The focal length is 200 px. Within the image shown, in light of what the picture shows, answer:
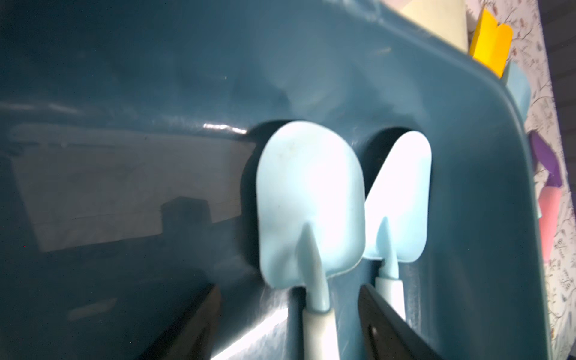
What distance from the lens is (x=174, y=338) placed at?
0.206 feet

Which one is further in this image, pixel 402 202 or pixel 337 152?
pixel 402 202

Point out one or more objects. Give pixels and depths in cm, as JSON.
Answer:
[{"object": "pointed blade", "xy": [402, 199], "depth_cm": 15.2}, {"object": "rounded blade", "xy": [308, 199], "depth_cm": 12.0}]

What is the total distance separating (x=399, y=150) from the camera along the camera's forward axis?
14.2 centimetres

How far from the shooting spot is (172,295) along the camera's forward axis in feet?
0.307

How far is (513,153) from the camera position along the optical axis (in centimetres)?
12.0

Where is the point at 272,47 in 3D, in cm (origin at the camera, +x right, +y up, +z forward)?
(-0.5, 4.5, 7.3)

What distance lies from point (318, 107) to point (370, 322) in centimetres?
9.9

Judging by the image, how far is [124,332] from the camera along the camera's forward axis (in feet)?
0.280

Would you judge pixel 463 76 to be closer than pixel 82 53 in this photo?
No

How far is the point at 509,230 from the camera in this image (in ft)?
0.405

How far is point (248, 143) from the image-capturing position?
0.385 feet

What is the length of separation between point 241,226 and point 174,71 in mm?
74

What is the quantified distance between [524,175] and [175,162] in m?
0.195

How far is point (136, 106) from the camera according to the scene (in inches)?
3.60

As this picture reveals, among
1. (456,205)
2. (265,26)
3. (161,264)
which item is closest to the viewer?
(265,26)

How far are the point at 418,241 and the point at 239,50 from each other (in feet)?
0.567

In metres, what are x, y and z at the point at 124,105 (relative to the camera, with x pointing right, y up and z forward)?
(-0.073, 0.031, 0.089)
